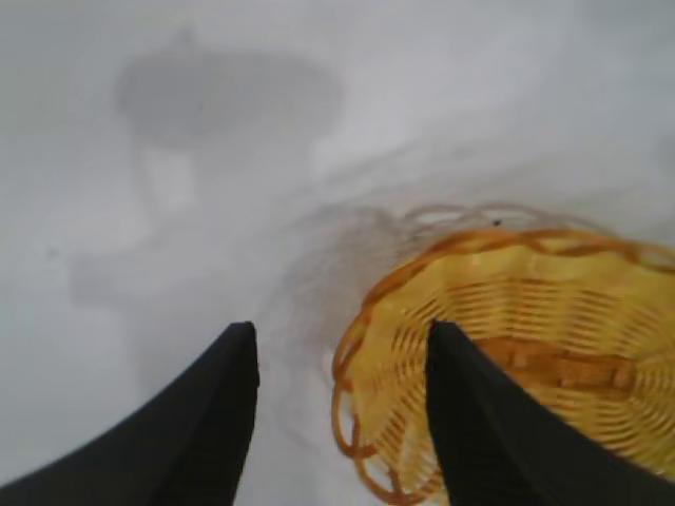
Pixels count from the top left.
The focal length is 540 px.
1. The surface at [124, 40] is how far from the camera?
Around 22.1 cm
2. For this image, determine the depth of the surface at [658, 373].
Around 23.1 cm
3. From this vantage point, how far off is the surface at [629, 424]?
Around 23.4 cm
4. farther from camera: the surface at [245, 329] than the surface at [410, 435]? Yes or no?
No
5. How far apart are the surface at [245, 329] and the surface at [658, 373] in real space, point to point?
Around 19.6 cm
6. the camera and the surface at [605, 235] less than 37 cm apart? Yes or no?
Yes
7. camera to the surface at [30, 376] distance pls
Around 23.9 cm
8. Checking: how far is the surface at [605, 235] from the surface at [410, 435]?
Around 12.2 cm
